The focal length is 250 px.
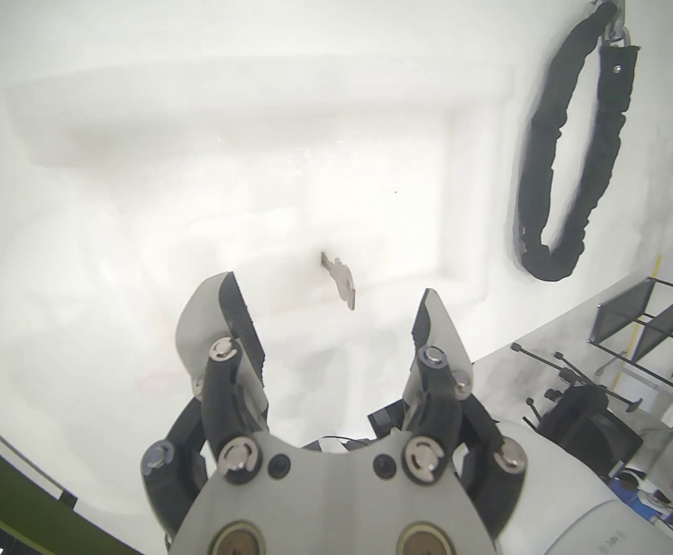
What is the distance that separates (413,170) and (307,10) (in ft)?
0.39

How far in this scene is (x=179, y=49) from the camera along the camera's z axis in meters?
0.13

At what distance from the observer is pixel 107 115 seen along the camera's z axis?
0.13m

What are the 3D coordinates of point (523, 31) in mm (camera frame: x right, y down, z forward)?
(158, -205, 179)

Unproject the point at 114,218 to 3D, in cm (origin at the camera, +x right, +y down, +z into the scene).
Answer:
(-12.6, -3.9, 14.2)

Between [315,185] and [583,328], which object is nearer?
[315,185]

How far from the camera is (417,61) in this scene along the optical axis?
0.545 feet

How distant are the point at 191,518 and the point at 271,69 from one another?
0.666ft

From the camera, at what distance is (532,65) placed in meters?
0.19

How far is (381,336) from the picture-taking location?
247 millimetres

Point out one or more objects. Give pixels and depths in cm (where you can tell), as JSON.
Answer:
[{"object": "tray floor", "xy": [262, 156], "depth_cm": 15.4}, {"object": "small metal key", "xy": [340, 281]}]

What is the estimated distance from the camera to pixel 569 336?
2004mm

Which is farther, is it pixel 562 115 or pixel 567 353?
pixel 567 353

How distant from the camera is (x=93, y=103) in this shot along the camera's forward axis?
0.404 ft

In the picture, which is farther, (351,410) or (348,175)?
(351,410)

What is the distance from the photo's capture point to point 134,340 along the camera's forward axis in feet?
0.54

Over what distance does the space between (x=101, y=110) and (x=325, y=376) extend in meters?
0.25

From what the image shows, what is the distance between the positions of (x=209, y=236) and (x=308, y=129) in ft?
0.30
